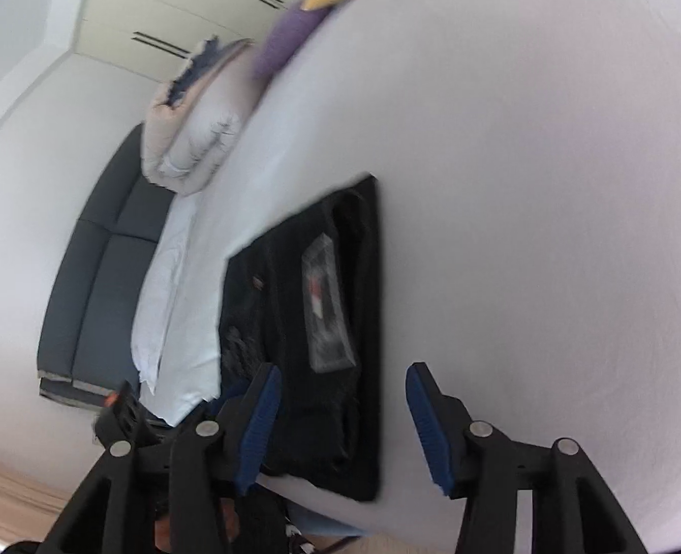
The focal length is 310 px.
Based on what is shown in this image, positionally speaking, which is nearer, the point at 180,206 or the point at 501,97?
the point at 501,97

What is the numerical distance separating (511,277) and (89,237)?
7.383 feet

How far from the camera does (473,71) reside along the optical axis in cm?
20.2

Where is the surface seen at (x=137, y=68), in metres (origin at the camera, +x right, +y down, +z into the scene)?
(-1.960, -2.072, 2.063)

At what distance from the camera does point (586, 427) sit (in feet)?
0.27

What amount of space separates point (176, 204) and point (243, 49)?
101.1cm

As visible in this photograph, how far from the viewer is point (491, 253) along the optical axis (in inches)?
5.94

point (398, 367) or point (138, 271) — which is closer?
point (398, 367)

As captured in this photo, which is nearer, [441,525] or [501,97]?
[441,525]

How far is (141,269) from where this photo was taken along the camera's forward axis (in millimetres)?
1674

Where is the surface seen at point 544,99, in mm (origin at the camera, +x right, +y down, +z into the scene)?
(128, -113, 143)

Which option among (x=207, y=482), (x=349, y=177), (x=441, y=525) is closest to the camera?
(x=207, y=482)

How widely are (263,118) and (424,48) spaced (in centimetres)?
72.4

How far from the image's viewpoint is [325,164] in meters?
0.36

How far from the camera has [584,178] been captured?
114 millimetres

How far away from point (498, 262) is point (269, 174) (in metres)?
0.48

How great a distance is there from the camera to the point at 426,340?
0.17m

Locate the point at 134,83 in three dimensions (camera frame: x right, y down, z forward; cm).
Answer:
(-195.3, -188.5, 207.6)

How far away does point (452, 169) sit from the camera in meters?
0.19

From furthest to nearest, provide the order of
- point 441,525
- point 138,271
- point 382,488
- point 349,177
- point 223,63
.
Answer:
point 138,271 → point 223,63 → point 349,177 → point 382,488 → point 441,525

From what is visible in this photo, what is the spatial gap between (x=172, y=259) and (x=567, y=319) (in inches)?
63.31

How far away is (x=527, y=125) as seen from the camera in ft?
0.49

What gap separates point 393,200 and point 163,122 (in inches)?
51.26
